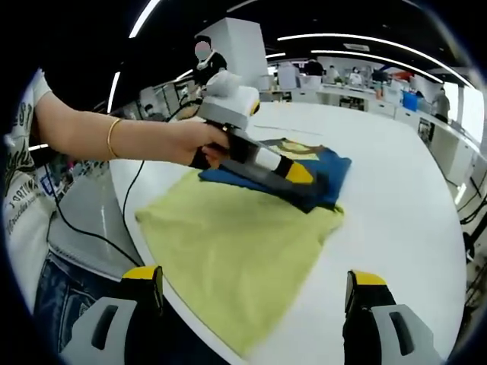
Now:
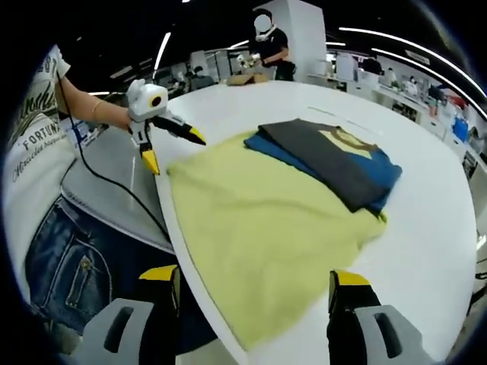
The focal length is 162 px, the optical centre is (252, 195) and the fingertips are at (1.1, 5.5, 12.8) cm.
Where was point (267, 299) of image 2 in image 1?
[248, 307]
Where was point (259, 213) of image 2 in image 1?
[222, 236]
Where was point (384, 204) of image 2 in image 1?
[338, 196]
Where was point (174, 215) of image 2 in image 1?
[150, 254]
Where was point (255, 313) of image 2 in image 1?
[241, 322]
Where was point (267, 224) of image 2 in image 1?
[232, 244]
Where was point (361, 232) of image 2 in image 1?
[319, 229]
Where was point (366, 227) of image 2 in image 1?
[323, 223]
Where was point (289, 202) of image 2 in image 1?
[247, 220]
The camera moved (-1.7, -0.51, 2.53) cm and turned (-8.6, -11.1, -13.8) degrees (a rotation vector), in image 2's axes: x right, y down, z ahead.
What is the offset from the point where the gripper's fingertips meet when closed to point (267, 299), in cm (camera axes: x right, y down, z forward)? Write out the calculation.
Match in image 1: (248, 307)
Lens distortion: too large to triangulate
Depth by eye ≈ 13.8 cm
Right of the camera ≈ 1.5 cm
Down from the camera ≈ 10.4 cm
From the fingertips = (right, down, depth) − fingertips = (1.5, 10.4, 13.8) − (1.1, 5.5, 12.8) = (0.4, 4.9, 1.0) cm
Between the fingers? no
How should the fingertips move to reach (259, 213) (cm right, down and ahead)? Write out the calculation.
Match in image 1: (222, 236)
Lens distortion: too large to triangulate
Depth by eye ≈ 21.5 cm
Right of the camera = (x − centre x) × depth / focal length = (259 − 252) × 21.5 / 162 = 0.9 cm
Down from the camera = (y − centre y) × depth / focal length = (213 − 195) × 21.5 / 162 = 2.4 cm
From the fingertips = (right, down, depth) − fingertips = (0.9, 2.4, 21.5) − (1.1, 5.5, 12.8) = (-0.2, -3.1, 8.7) cm
Between the fingers? no
